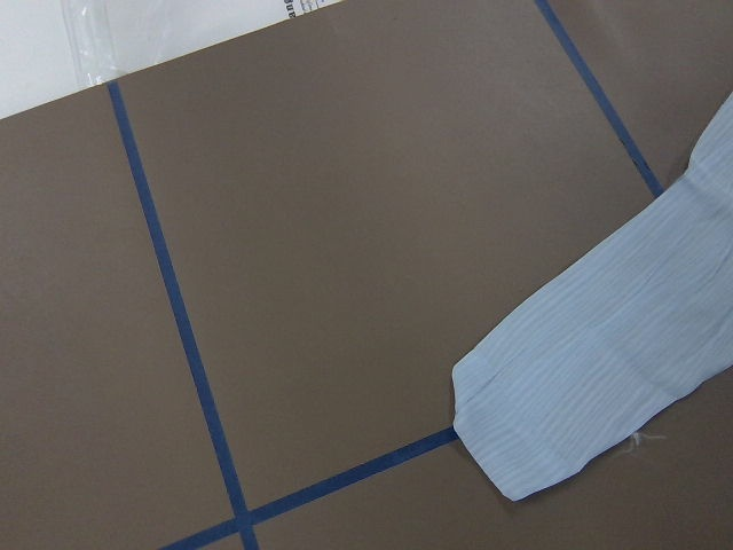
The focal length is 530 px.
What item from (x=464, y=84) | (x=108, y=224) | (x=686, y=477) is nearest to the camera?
(x=686, y=477)

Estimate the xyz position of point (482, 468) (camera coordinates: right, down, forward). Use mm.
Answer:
(84, 138, 388)

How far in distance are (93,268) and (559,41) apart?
0.456 m

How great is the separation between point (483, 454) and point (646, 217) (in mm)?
236

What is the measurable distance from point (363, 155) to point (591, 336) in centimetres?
23.8

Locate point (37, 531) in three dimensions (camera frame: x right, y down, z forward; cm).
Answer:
(-24.0, 18.4, 38.5)

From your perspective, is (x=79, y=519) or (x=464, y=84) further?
(x=464, y=84)

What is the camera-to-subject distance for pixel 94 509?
388mm

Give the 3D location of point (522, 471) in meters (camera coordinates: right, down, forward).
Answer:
(0.113, 0.140, 0.386)

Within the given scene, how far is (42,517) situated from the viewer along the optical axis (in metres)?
0.387

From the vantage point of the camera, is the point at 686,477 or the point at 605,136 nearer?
the point at 686,477

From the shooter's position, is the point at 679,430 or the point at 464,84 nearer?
the point at 679,430

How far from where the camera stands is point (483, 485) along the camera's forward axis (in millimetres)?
388

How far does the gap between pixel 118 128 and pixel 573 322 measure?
421 millimetres

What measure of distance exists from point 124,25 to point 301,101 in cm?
29.8

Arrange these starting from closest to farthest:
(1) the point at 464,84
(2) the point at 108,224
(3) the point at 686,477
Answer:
(3) the point at 686,477 < (2) the point at 108,224 < (1) the point at 464,84

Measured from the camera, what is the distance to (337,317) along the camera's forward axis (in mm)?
423

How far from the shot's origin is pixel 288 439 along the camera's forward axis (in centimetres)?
39.9

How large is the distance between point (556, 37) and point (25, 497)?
1.909 feet

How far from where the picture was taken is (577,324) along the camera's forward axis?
416 mm

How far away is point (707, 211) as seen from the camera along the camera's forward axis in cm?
43.9

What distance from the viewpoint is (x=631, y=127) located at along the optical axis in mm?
463

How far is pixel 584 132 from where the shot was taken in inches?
18.20
